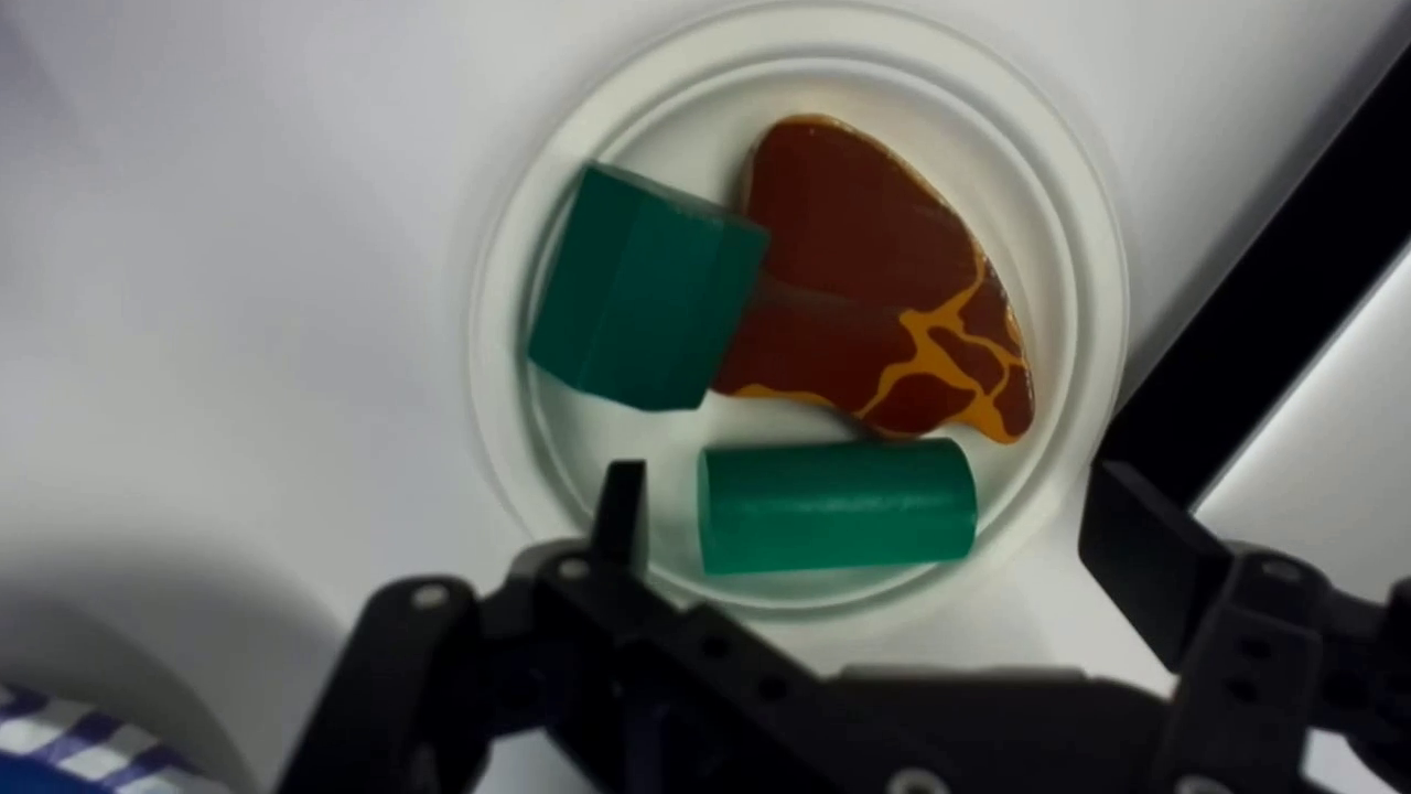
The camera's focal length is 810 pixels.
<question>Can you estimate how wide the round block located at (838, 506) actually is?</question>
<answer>30 millimetres</answer>
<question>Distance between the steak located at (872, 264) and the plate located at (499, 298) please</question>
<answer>85 millimetres</answer>
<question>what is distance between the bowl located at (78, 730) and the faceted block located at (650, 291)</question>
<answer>145 millimetres</answer>
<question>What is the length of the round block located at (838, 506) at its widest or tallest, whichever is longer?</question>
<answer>66 millimetres</answer>
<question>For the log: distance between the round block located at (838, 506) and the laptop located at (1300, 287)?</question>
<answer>120 millimetres</answer>
